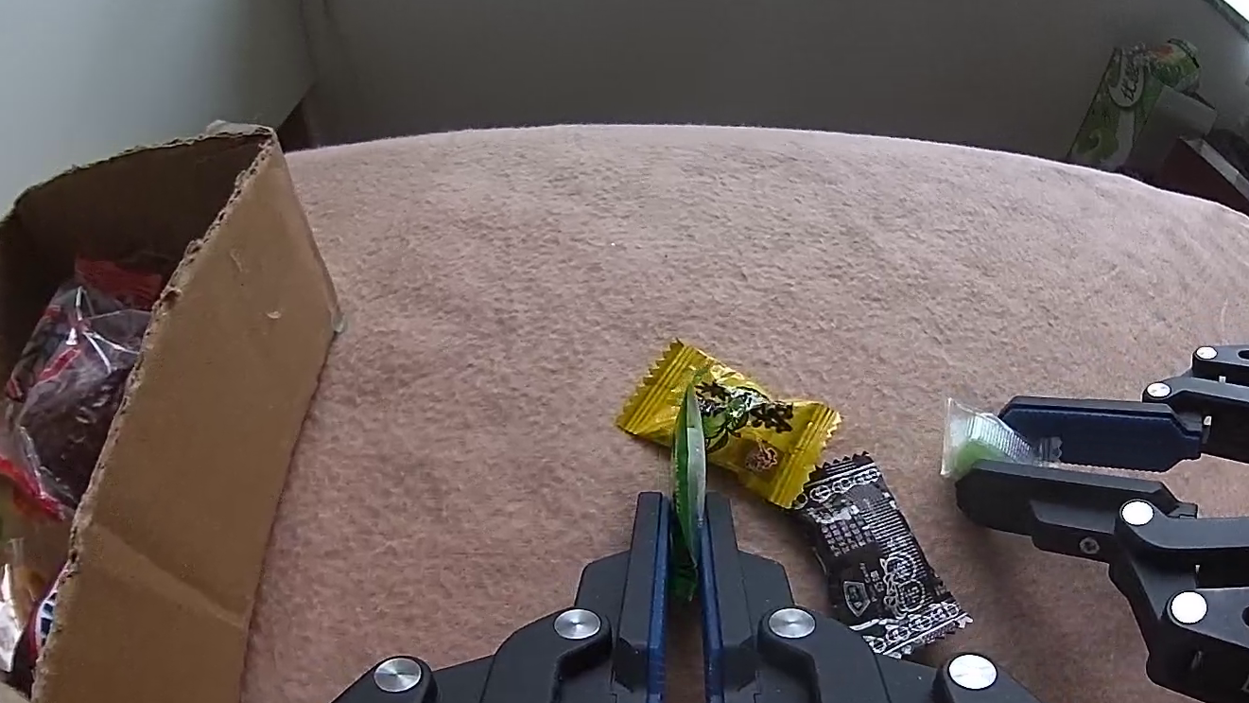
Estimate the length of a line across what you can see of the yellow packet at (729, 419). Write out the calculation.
Physical size ≈ 4.7 cm
Edges: (645, 379), (817, 462)
Apparent size = √((817 - 645)² + (462 - 379)²) = 191 px
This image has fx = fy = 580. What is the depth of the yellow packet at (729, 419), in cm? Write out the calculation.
Distance from the camera = focal length · physical size / apparent size = 580 · 4.7 / 191 = 14.3 cm
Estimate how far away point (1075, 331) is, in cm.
18.1
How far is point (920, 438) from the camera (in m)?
0.15
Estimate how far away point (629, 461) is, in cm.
13.6
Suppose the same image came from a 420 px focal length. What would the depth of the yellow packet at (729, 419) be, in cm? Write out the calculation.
Distance from the camera = focal length · physical size / apparent size = 420 · 4.7 / 191 = 10.3 cm
